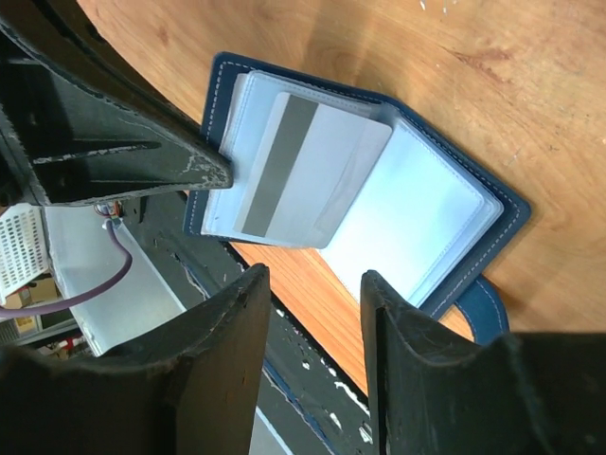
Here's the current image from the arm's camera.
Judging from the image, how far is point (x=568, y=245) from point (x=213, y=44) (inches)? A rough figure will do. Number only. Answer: 10
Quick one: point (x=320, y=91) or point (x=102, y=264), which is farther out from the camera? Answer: point (x=102, y=264)
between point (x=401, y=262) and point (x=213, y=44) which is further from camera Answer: point (x=213, y=44)
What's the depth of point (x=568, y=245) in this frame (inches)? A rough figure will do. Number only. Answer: 6
